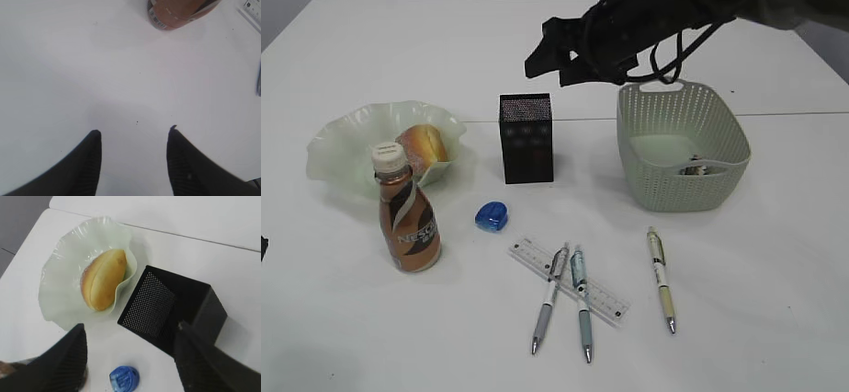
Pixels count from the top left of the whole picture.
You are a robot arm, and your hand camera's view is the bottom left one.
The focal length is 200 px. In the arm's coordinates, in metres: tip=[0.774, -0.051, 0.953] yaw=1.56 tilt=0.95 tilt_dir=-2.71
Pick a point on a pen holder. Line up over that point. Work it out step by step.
Pen holder: at (163, 306)
Spot straight below the gripper: (195, 350)
Offset right in the image ≈ -0.027 m
Offset up in the image ≈ 0.054 m
Image right, in the arm's axes = (cos(yaw), sin(yaw)) = (cos(1.56), sin(1.56)) = (0.011, 1.000)
Image up, in the arm's axes = (-sin(yaw), cos(yaw)) = (-1.000, 0.011)
Move = offset right * image right + offset up * image up = -0.027 * (0.011, 1.000) + 0.054 * (-1.000, 0.011) = (-0.054, -0.026) m
Goal = tip + move = (0.774, -0.051) + (-0.054, -0.026) = (0.720, -0.077) m
Distance to move = sqrt((-0.054)^2 + (-0.026)^2) = 0.060 m
Lined up before moving (within 0.02 m)? 0.060 >= 0.02, so no
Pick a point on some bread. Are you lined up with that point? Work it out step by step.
Bread: at (102, 279)
Spot straight below the gripper: (195, 350)
Offset right in the image ≈ -0.111 m
Offset up in the image ≈ 0.104 m
Image right, in the arm's axes = (cos(yaw), sin(yaw)) = (cos(1.56), sin(1.56)) = (0.011, 1.000)
Image up, in the arm's axes = (-sin(yaw), cos(yaw)) = (-1.000, 0.011)
Move = offset right * image right + offset up * image up = -0.111 * (0.011, 1.000) + 0.104 * (-1.000, 0.011) = (-0.105, -0.110) m
Goal = tip + move = (0.774, -0.051) + (-0.105, -0.110) = (0.669, -0.161) m
Distance to move = sqrt((-0.105)^2 + (-0.110)^2) = 0.152 m
Lined up (within 0.02 m)? 0.152 >= 0.02, so no
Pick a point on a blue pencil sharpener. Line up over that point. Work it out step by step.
Blue pencil sharpener: at (124, 378)
Spot straight below the gripper: (195, 350)
Offset right in the image ≈ -0.098 m
Offset up in the image ≈ -0.032 m
Image right, in the arm's axes = (cos(yaw), sin(yaw)) = (cos(1.56), sin(1.56)) = (0.011, 1.000)
Image up, in the arm's axes = (-sin(yaw), cos(yaw)) = (-1.000, 0.011)
Move = offset right * image right + offset up * image up = -0.098 * (0.011, 1.000) + (-0.032) * (-1.000, 0.011) = (0.031, -0.098) m
Goal = tip + move = (0.774, -0.051) + (0.031, -0.098) = (0.805, -0.149) m
Distance to move = sqrt(0.031^2 + (-0.098)^2) = 0.103 m
Lined up before moving (within 0.02 m)? 0.103 >= 0.02, so no
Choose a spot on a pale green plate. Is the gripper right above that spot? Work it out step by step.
Pale green plate: at (61, 290)
Spot straight below the gripper: (195, 350)
Offset right in the image ≈ -0.246 m
Offset up in the image ≈ 0.130 m
Image right, in the arm's axes = (cos(yaw), sin(yaw)) = (cos(1.56), sin(1.56)) = (0.011, 1.000)
Image up, in the arm's axes = (-sin(yaw), cos(yaw)) = (-1.000, 0.011)
Move = offset right * image right + offset up * image up = -0.246 * (0.011, 1.000) + 0.130 * (-1.000, 0.011) = (-0.133, -0.245) m
Goal = tip + move = (0.774, -0.051) + (-0.133, -0.245) = (0.641, -0.296) m
Distance to move = sqrt((-0.133)^2 + (-0.245)^2) = 0.279 m
Lined up (within 0.02 m)? 0.279 >= 0.02, so no
